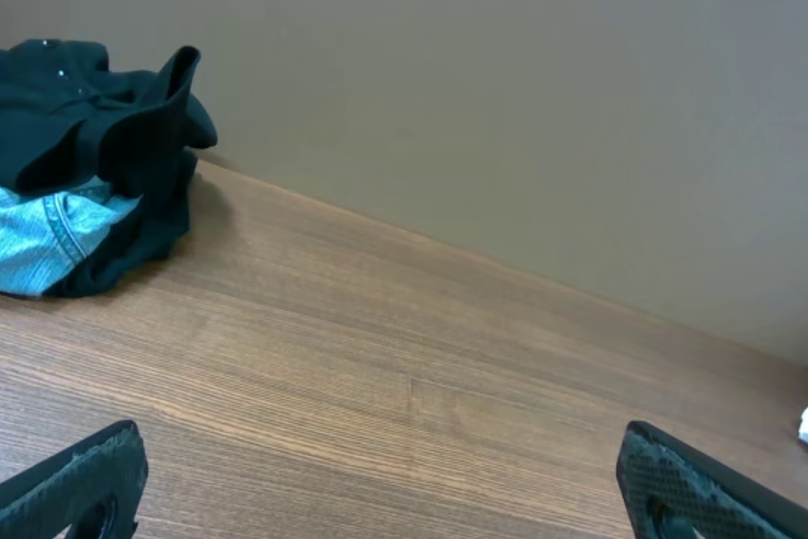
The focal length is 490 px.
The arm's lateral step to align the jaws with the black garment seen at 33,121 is two hundred thirty-nine millimetres left.
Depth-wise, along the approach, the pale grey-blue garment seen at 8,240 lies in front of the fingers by two hundred five millimetres.
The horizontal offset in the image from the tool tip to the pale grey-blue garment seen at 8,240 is two hundred thirty-two millimetres left.
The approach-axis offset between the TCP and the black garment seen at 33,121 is two hundred sixty-nine millimetres.
